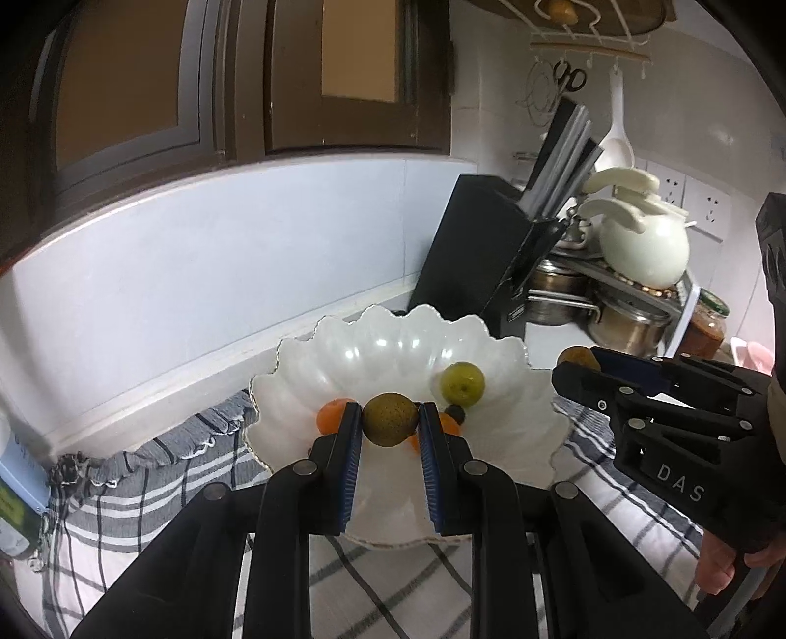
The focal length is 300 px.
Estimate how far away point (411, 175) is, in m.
0.395
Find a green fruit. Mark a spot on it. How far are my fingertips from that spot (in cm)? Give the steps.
Where the fingertips would meet: at (389, 413), depth ~ 13.1 cm
Green fruit: at (462, 382), depth ~ 29.5 cm
Ahead = object depth - fingertip depth = 29.5 - 13.1 = 16.4 cm
Right of the fingertips ~ 7.3 cm
Down from the fingertips ~ 1.3 cm
Total distance = sqrt(ahead**2 + right**2 + down**2) = sqrt(16.4**2 + 7.3**2 + 1.3**2) = 18.0 cm
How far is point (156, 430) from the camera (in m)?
0.263
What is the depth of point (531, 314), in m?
0.466
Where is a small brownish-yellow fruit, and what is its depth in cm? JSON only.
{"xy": [582, 356], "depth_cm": 14.2}
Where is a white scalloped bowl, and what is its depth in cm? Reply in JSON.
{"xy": [378, 353], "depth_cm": 36.1}
